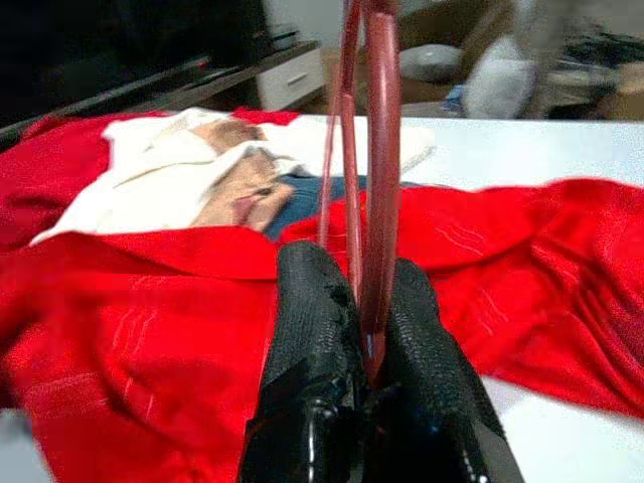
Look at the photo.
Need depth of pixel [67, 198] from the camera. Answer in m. about 0.380 metres
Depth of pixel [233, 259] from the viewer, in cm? about 29.8 centimetres
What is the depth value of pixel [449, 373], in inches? about 2.3 inches
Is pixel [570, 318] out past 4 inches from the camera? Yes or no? yes
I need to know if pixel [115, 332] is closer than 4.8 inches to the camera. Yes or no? no
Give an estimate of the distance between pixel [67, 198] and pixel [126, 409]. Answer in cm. about 24.0 centimetres
